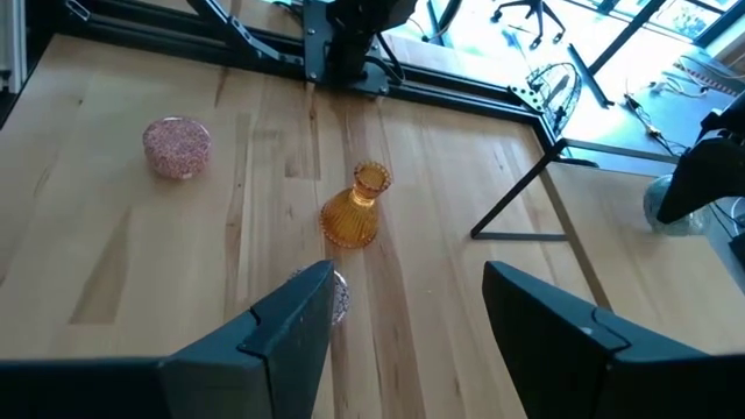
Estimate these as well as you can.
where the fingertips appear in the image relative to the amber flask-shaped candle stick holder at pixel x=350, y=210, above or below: below
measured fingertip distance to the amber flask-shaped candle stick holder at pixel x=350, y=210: 30.3 centimetres
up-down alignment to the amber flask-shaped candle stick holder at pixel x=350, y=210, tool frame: down by 8.8 centimetres
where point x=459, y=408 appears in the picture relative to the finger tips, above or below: below
